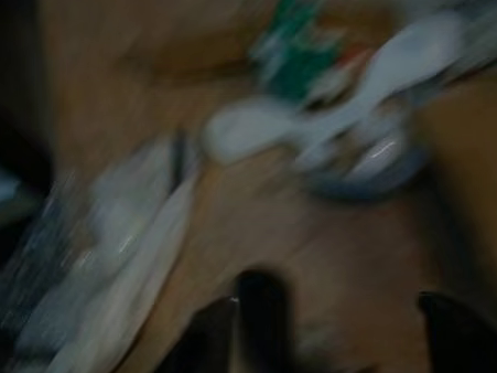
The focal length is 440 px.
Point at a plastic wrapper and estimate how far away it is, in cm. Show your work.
Position in the image: (108, 259)
Opposite edges: (12, 371), (189, 148)
Apparent span = sqrt((189 - 12)^2 + (371 - 148)^2) = 285 px
Real span ≈ 11.1 cm
Depth = focal length * real span / apparent span = 440 * 11.1 / 285 = 17.1 cm
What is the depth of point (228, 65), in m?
0.20
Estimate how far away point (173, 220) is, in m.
0.20
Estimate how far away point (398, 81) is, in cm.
16.4
